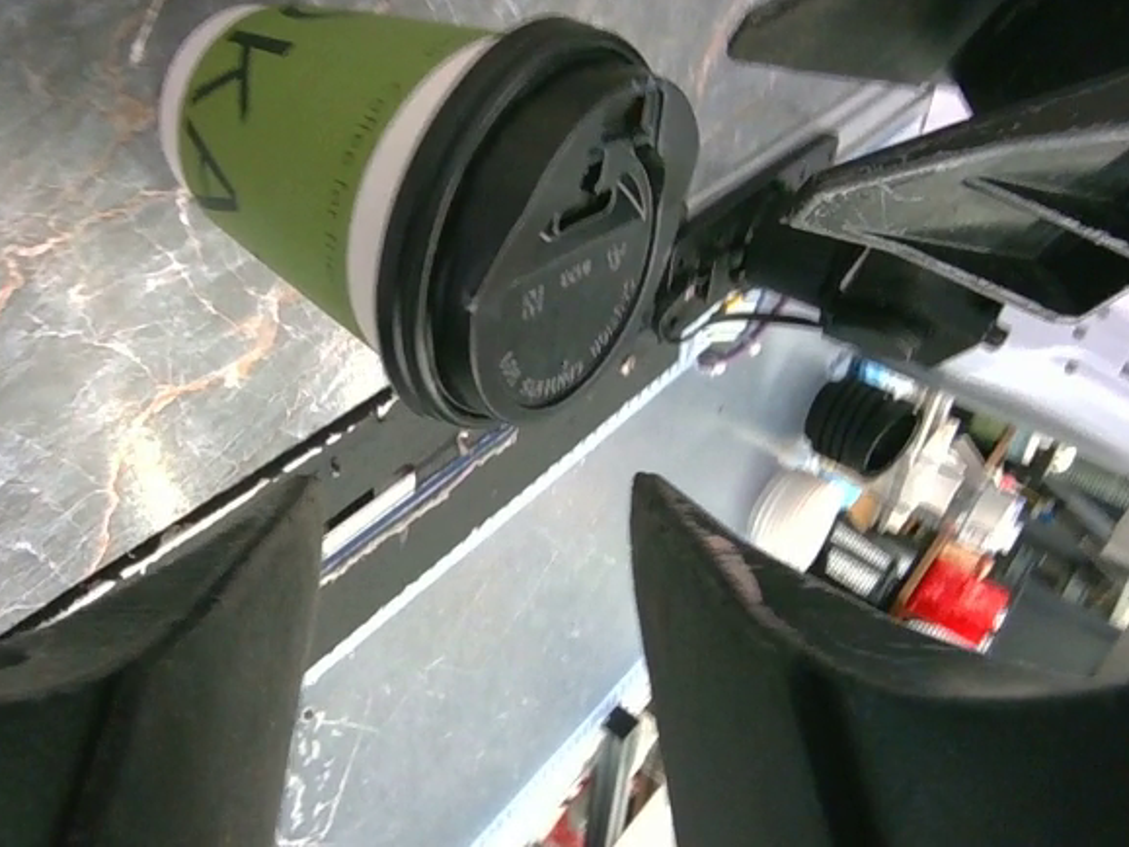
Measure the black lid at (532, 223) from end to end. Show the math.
Real size ~ 8.3 cm
Edges: (464, 422), (599, 31)
Apparent size = sqrt((599 - 464)**2 + (422 - 31)**2) = 414 px
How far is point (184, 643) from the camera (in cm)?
7.9
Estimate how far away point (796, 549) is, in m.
0.824
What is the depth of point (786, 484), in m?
0.821
